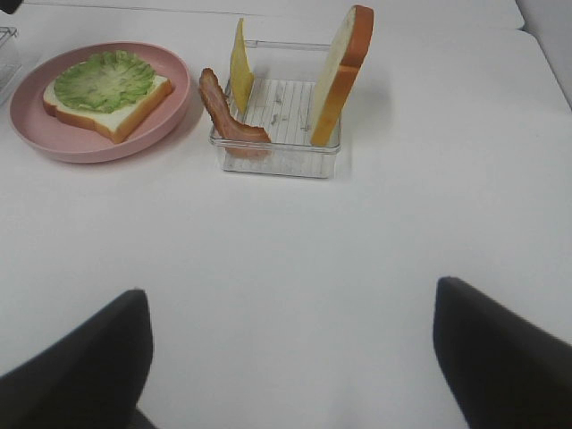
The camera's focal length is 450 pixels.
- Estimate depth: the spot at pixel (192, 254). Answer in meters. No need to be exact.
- about 0.42 meters
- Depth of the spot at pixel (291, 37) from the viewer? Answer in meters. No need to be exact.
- about 0.66 meters
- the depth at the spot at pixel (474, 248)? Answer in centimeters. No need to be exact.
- about 42 centimeters
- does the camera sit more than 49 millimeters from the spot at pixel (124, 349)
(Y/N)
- Y
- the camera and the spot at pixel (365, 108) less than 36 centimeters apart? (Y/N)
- N
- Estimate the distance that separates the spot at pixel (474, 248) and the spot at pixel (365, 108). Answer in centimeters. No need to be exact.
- about 22 centimeters
